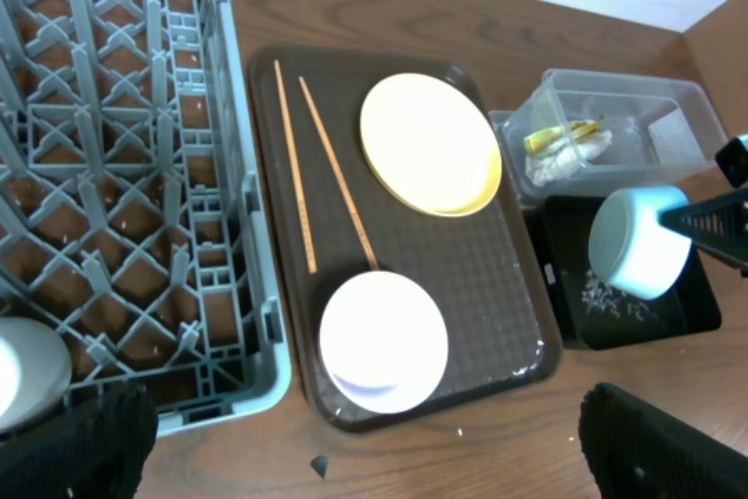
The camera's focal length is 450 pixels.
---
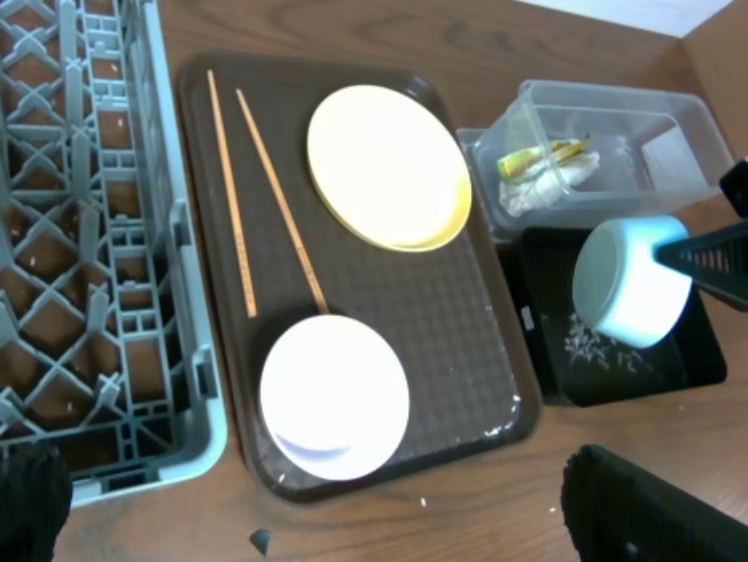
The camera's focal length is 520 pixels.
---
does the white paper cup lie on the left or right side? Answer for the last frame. right
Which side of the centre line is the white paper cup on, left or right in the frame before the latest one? right
